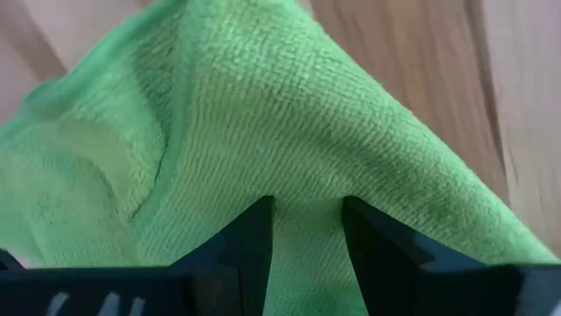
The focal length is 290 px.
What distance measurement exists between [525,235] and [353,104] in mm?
76

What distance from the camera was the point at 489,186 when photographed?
0.100 meters

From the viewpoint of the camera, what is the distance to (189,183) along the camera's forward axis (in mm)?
106

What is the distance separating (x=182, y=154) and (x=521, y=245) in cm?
12.3

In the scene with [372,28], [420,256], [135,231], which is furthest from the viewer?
[135,231]

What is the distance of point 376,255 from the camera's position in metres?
0.077

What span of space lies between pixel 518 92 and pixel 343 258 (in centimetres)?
8.2

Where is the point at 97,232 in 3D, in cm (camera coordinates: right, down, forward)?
(-8.2, 3.2, 12.5)

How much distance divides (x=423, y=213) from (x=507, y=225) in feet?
0.091

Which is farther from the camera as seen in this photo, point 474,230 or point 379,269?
point 474,230

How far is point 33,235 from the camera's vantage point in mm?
130

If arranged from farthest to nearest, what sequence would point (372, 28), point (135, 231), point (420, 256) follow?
point (135, 231) → point (372, 28) → point (420, 256)

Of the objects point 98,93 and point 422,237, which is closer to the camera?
point 422,237

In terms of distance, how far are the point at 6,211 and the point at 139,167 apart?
74 millimetres

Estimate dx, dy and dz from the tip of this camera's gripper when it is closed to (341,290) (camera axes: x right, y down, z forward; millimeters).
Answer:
(14, 37, 10)

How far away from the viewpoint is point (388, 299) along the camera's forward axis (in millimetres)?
71

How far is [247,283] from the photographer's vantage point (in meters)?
0.062

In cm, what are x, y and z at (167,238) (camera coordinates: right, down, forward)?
(-4.8, 3.3, 11.8)

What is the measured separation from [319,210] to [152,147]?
0.217 feet

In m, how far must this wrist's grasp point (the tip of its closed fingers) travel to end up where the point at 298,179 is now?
0.015

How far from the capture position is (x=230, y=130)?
9.6 cm

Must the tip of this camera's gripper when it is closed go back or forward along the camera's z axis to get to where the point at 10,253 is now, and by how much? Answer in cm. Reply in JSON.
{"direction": "forward", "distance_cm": 2.7}

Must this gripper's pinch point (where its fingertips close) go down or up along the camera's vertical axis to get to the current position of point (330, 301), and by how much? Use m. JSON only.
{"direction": "down", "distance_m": 0.043}

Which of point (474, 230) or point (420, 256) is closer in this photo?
point (420, 256)

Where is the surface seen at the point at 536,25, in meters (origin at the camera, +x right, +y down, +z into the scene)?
(0.070, -0.037, 0.078)

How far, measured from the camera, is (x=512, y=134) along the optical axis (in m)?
0.094

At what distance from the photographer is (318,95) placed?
0.087 meters
